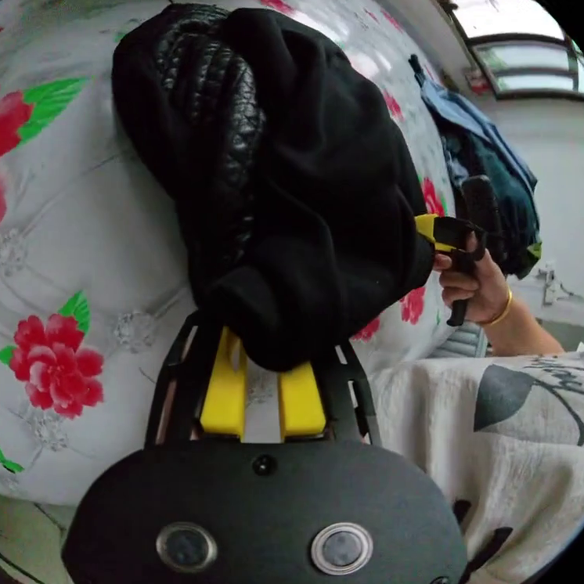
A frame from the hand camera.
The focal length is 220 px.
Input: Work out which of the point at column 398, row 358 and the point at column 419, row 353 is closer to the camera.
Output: The point at column 398, row 358.
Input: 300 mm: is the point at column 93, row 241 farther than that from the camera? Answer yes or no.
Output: No.
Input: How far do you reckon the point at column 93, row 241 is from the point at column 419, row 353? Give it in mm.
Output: 605 mm.
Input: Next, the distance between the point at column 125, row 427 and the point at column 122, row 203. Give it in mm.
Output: 184 mm.
